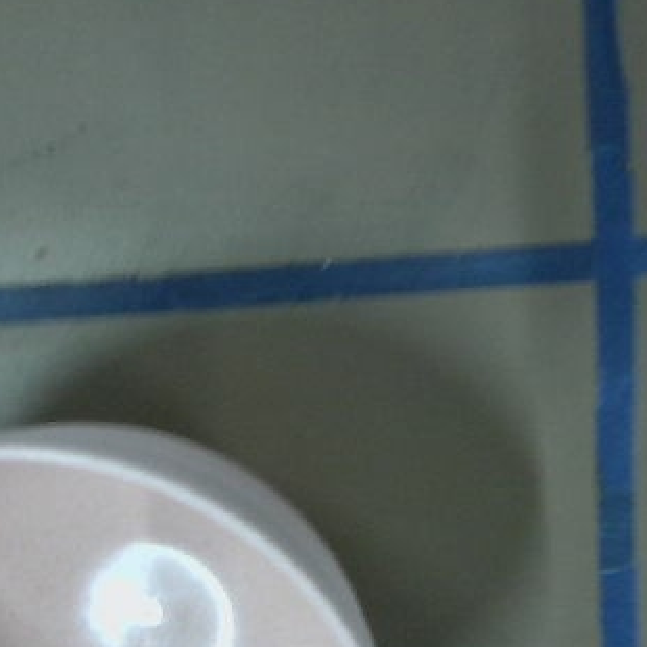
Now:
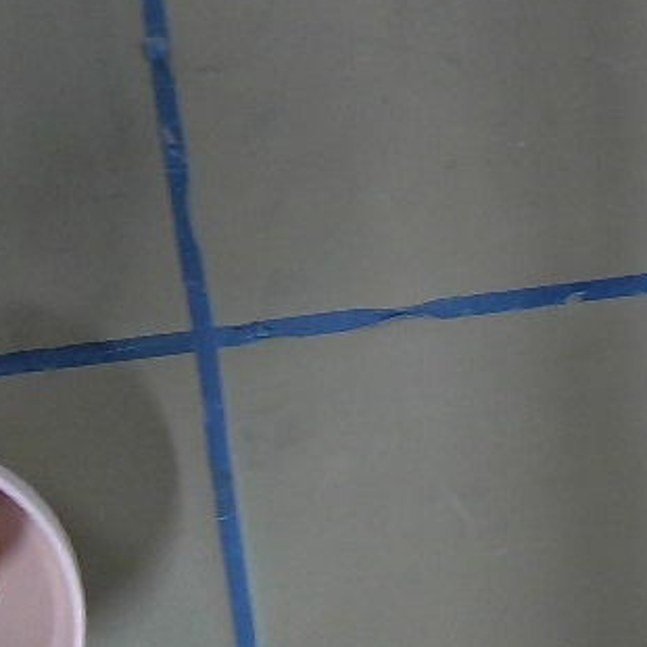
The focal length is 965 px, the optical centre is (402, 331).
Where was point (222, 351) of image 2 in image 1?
[645, 281]
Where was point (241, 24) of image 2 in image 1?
out of view
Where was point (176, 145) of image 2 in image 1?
out of view
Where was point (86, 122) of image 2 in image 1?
out of view
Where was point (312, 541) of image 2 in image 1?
out of view
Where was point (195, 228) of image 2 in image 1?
[622, 44]
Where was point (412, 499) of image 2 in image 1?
out of view
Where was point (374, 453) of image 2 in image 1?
out of view
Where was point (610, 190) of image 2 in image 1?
out of view
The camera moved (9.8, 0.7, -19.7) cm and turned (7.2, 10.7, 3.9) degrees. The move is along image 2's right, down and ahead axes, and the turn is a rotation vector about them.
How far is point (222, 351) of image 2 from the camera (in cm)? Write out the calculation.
Match in image 1: (645, 281)
Lens distortion: small
With the camera's turn undone = (645, 281) rotated by (-7.2, -10.7, -3.9) degrees = (460, 392)
Parallax in x = 460 − 222 = 238 px
Pixels from centre = 460 − 402 = 58 px
Depth = (focal length × move right − pixels from centre × move ahead) / parallax = (965 × 9.8 − 58 × (-19.7)) / 238 = (9457 − (-1142.6)) / 238 = 10599.6 / 238 = 44.5 cm
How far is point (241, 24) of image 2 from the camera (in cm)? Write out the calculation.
Match in image 1: out of view, so can't triangulate
Depth by eye ≈ 42.6 cm
